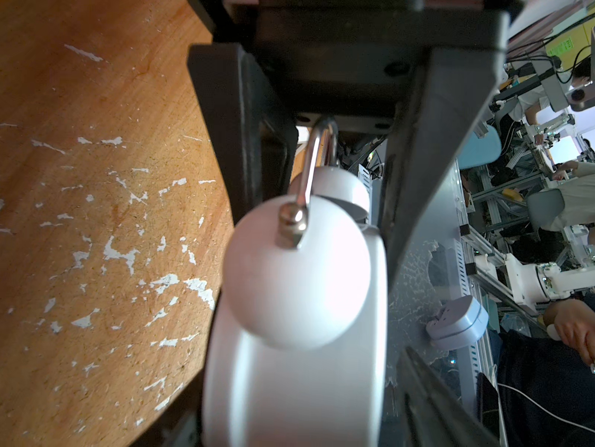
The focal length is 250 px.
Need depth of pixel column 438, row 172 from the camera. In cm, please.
Roughly 7.2 cm from the viewpoint.
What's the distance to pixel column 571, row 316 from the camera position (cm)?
The camera is 62.6 cm from pixel column 571, row 316.
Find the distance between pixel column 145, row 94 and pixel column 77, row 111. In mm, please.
It comes to 64 mm.
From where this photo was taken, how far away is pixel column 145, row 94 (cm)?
Depth: 27.8 cm.
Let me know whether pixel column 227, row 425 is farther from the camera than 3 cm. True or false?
True
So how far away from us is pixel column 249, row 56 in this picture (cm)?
That's 7.7 cm.
